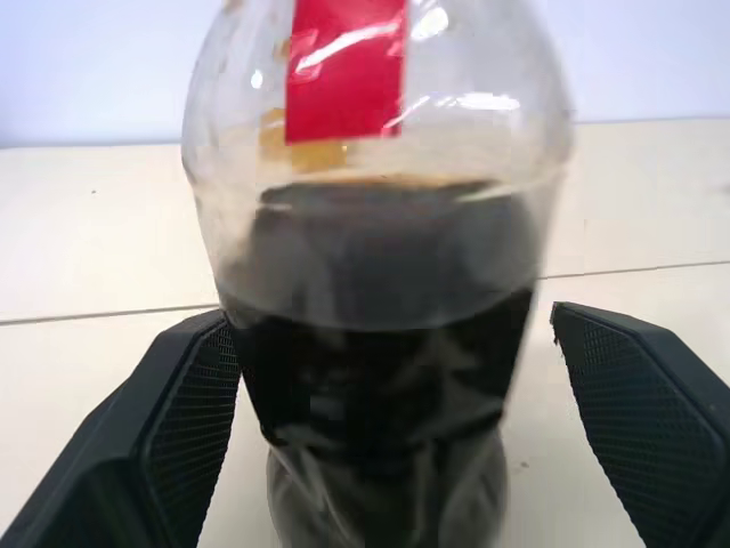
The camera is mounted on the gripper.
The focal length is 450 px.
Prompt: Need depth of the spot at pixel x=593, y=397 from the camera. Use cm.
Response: 8.6 cm

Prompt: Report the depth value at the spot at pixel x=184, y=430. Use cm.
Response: 6.6 cm

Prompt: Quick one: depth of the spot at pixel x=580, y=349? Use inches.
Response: 3.6 in

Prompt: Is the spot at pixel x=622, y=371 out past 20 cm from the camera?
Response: no

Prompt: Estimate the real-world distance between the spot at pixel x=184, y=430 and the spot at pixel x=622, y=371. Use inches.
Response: 2.8 in

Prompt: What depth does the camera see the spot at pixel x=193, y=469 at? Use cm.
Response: 6.8 cm

